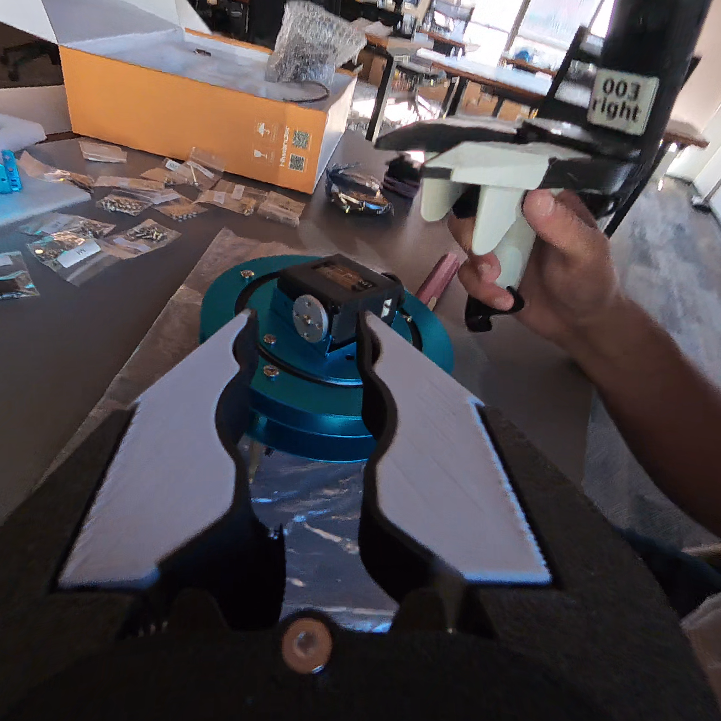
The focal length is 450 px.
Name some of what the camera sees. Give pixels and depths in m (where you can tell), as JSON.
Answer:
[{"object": "black servo", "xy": [334, 285], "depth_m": 0.189}, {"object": "open orange box", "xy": [185, 114], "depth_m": 0.458}, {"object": "clear plastic sheet", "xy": [317, 544]}]

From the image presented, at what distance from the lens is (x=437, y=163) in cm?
21.4

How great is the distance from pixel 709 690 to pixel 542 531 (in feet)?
0.08

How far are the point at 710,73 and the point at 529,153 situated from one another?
6.52m

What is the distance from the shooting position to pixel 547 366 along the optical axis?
1.235 ft

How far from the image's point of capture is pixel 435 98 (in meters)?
4.82

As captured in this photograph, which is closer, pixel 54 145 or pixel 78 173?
pixel 78 173

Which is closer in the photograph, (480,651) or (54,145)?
(480,651)

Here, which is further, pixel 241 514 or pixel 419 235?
pixel 419 235

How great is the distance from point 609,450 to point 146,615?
1.71m

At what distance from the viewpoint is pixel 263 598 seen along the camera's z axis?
180 mm

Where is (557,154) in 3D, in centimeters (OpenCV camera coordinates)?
(9.7, -10.4, 23.7)

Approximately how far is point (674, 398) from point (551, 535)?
0.34m

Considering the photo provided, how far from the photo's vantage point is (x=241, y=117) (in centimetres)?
45.8

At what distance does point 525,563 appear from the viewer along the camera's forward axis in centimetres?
6.8

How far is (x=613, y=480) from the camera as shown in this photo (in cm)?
143.6

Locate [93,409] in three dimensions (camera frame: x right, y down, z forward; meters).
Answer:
(-0.143, 0.026, 0.222)

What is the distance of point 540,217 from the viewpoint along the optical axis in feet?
0.86
